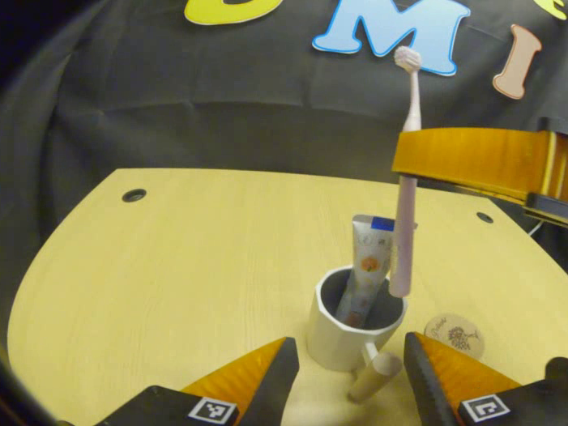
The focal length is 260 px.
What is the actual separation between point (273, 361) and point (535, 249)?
2.579 ft

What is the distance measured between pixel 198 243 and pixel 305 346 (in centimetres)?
24.8

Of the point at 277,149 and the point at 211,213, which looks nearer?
the point at 211,213

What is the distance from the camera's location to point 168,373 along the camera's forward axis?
209mm

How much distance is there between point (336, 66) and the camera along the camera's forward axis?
1.829 feet

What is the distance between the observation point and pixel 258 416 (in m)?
0.07

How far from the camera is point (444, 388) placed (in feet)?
0.23

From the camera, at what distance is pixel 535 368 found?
170 mm

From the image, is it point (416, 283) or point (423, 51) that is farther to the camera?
point (423, 51)

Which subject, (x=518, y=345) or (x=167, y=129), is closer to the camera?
(x=518, y=345)

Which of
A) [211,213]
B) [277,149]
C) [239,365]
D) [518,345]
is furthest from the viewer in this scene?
[277,149]

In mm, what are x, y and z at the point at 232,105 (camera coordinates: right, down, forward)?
(-151, -321, 632)

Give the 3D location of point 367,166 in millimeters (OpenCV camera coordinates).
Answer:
(227, -151, 686)

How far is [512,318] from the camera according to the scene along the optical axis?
0.27 meters

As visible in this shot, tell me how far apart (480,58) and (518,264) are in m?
0.71

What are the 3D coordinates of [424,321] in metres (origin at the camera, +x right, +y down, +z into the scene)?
(0.185, 0.168, 0.285)

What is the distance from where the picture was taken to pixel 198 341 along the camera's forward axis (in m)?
0.25

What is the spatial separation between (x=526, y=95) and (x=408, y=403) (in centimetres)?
92.3

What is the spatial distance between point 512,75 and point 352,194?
68.5 cm

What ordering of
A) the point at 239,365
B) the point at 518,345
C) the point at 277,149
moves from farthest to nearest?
1. the point at 277,149
2. the point at 518,345
3. the point at 239,365

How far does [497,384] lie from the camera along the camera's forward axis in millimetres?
57

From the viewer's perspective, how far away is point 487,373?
68 mm

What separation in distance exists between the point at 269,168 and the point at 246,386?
2.202 feet
